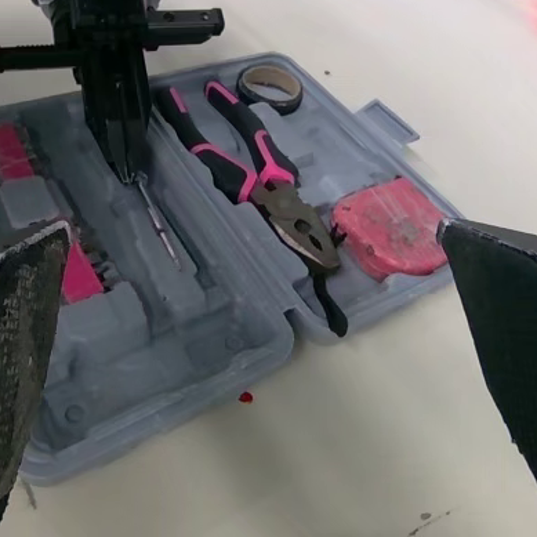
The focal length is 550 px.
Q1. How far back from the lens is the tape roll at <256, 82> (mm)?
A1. About 361 mm.

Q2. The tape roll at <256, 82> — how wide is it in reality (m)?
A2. About 0.043 m.

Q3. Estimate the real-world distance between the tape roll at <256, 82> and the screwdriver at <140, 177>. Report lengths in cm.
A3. About 12.0 cm.

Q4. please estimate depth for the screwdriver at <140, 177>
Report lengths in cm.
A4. About 28.9 cm.

